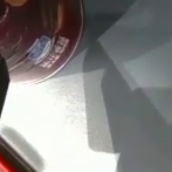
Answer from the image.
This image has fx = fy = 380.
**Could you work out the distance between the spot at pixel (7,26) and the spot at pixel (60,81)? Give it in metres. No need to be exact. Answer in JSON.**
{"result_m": 0.10}

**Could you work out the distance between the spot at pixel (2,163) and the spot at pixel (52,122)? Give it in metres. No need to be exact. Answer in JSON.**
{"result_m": 0.03}

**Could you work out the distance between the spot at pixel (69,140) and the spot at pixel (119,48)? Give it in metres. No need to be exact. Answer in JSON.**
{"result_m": 0.06}

